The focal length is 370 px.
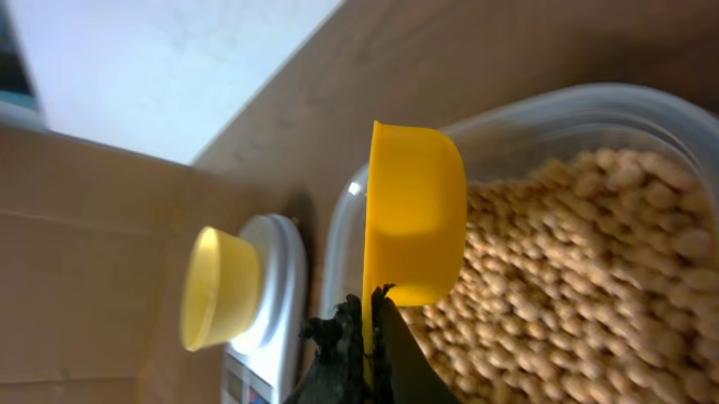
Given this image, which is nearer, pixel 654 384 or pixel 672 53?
pixel 654 384

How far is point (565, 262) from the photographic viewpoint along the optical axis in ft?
0.392

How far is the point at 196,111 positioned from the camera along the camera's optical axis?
76.4 cm

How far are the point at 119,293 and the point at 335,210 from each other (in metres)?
0.911

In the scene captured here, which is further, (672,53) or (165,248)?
(165,248)

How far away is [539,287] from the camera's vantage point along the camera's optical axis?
127 millimetres

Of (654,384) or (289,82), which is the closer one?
(654,384)

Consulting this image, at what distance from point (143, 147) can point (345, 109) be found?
2.836 ft

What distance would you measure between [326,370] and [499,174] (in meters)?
0.112

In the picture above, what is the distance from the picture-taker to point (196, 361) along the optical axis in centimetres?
60.8

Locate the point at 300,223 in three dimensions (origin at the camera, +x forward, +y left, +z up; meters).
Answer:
(0.397, 0.060, -0.026)

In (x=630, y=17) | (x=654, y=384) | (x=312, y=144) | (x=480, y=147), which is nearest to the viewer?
(x=654, y=384)

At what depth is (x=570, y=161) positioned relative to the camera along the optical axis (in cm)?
12.3

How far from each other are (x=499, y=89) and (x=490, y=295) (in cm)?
13.3

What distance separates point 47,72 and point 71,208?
15.96 inches

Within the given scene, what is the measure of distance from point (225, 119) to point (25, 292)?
25.44 inches

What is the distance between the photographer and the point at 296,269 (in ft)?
1.118

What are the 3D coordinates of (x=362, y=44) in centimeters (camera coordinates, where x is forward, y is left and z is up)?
(37.2, -0.6, 15.9)

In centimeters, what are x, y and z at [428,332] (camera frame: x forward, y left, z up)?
(16.1, -3.2, -5.9)

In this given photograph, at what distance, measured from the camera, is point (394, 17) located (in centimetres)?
33.2

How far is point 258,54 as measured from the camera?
0.557m

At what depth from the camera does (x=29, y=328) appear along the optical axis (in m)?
0.856

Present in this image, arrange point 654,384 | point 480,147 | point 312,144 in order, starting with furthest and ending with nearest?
point 312,144, point 480,147, point 654,384
